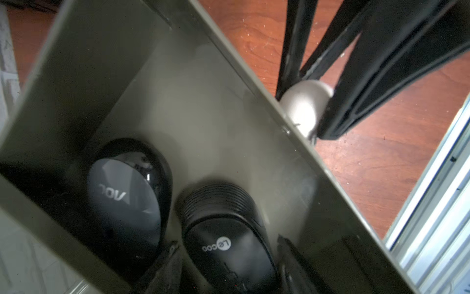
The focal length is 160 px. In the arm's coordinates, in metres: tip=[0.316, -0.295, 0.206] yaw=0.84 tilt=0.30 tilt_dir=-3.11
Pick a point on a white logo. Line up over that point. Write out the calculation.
White logo: pixel (111, 193)
Spot straight below the gripper: (234, 233)
Gap right in the picture ≈ -0.076 m
Gap up in the picture ≈ 0.023 m
Picture right, in the arm's axes = (cos(yaw), sin(yaw)) = (cos(0.84), sin(0.84)) = (0.667, 0.745)
Picture up, in the arm's axes = (-sin(yaw), cos(yaw)) = (-0.745, 0.667)
Move = gap right · picture right + gap up · picture up = -0.076 · (0.667, 0.745) + 0.023 · (-0.745, 0.667) = (-0.068, -0.041) m
New position = tip + move = (0.316, -0.295) + (-0.068, -0.041) = (0.248, -0.336) m
Distance to move = √((-0.068)² + (-0.041)²) = 0.079 m
Lined up to begin with (within 0.02 m)? 0.079 ≥ 0.02, so no
